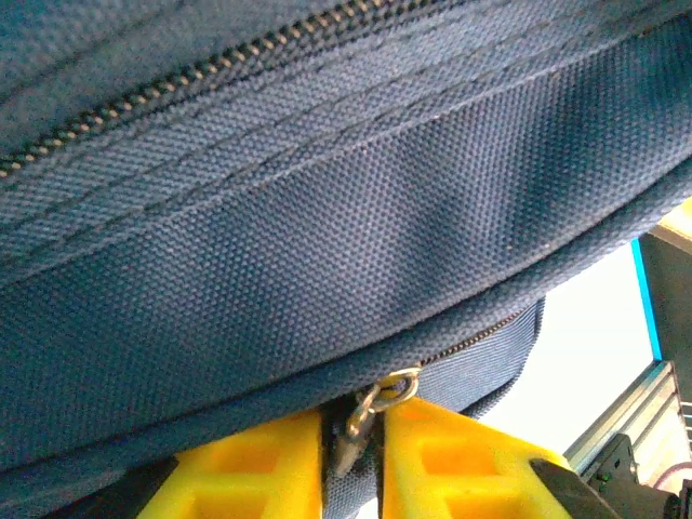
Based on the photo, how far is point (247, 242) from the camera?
0.059 metres

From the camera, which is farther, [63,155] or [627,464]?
[627,464]

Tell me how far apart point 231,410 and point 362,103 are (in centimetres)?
4.8

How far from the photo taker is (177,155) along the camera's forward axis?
0.056 metres

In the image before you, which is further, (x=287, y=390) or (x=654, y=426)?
(x=654, y=426)

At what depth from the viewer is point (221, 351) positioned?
0.199 feet

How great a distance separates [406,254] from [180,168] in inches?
1.31

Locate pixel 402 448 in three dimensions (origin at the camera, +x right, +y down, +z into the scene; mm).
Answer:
(9, 30, 66)

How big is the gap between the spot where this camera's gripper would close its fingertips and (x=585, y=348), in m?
0.437

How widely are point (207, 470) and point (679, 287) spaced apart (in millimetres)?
723

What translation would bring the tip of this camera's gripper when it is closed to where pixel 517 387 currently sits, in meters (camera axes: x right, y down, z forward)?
(0.144, 0.075, 0.261)

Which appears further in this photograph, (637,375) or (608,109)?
(637,375)

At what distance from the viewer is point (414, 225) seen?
61mm

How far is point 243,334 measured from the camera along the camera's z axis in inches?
2.39

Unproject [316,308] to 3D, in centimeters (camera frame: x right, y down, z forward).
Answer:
(-0.4, 0.7, 6.0)

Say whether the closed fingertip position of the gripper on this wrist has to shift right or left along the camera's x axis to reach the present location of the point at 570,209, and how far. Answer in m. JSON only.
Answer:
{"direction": "right", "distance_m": 0.030}

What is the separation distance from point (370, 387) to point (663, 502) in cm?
43.9

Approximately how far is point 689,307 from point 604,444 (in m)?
0.280

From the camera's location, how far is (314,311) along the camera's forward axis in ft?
0.197

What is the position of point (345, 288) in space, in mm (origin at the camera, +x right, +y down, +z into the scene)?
(0, 4, 60)

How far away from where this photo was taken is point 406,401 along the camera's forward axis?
7.8cm

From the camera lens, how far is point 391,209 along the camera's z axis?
6.1 centimetres

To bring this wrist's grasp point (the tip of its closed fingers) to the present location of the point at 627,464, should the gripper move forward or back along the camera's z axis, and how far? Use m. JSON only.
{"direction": "forward", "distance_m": 0.369}

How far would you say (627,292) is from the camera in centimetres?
54.2

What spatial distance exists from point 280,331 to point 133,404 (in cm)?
2.4
